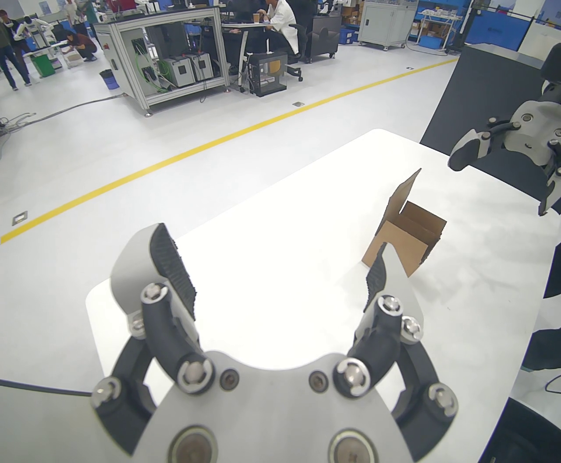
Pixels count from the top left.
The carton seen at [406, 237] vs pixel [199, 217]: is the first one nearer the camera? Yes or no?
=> yes
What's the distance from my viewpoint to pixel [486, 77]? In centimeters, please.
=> The camera is separated from pixel [486, 77] by 79.5 centimeters.
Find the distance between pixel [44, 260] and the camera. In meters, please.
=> Pixel [44, 260] is at a depth of 1.230 meters.
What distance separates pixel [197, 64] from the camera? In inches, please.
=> Along the camera's viewing axis, pixel [197, 64] is 96.9 inches out.
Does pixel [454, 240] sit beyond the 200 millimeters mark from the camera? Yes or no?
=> yes
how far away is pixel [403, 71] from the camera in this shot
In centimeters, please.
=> The camera is separated from pixel [403, 71] by 351.8 centimeters.
